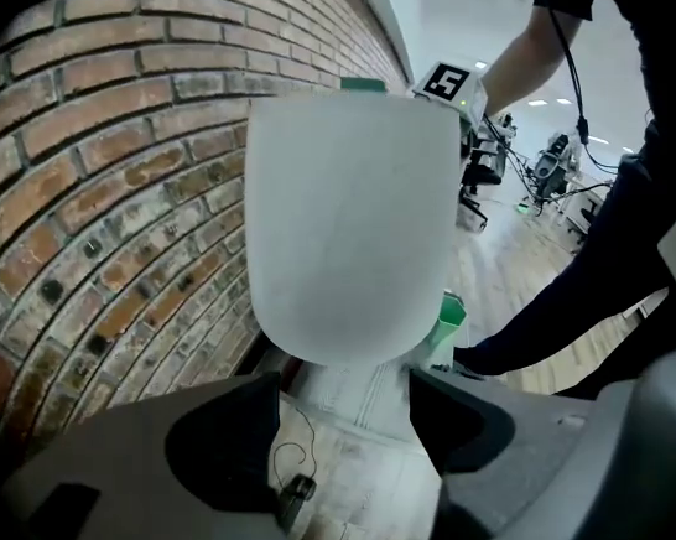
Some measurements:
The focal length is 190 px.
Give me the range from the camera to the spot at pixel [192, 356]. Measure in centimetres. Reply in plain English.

The distance between the lens and the spot at pixel [192, 356] is 37.4 cm.

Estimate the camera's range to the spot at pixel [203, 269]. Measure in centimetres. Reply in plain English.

In camera coordinates, the spot at pixel [203, 269] has a depth of 37.8 cm.

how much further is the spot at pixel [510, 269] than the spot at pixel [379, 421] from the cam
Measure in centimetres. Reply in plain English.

Depth-wise, the spot at pixel [510, 269] exceeds the spot at pixel [379, 421] by 81.0 cm.

